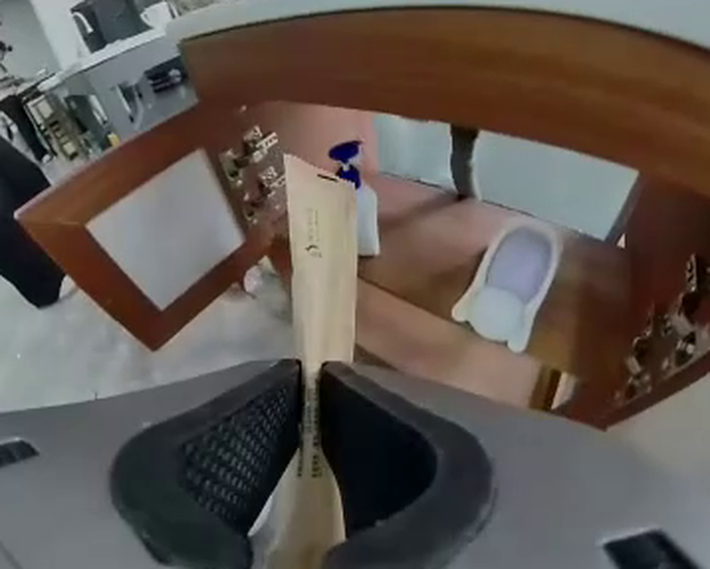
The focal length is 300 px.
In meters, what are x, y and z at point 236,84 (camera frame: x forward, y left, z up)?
(0.244, 0.117, 0.200)

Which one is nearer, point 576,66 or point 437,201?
point 576,66

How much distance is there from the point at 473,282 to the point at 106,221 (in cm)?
44.5

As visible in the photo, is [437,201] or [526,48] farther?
[437,201]

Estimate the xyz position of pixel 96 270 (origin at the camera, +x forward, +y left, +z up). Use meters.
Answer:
(0.282, 0.301, 0.002)

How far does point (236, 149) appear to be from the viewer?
359mm

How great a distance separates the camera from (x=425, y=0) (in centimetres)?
11.4

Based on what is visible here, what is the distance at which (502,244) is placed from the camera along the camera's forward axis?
1.184 ft

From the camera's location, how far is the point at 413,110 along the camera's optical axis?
0.174 metres

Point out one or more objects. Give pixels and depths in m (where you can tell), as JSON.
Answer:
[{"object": "low shelf", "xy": [439, 254], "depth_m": 0.435}, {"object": "flat tan stick", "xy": [314, 294]}, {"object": "white dish", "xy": [512, 274], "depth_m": 0.352}, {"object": "blue-capped bottle", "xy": [365, 205], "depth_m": 0.369}]

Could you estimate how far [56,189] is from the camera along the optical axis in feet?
0.670

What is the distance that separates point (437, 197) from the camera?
0.499 metres

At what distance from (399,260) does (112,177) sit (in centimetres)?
38.4

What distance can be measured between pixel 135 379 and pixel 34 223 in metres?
0.794

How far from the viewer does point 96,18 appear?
125.7cm

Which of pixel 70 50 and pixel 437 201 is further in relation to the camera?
pixel 70 50

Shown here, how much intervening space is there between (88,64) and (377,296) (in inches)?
38.61

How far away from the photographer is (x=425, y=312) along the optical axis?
39.5cm
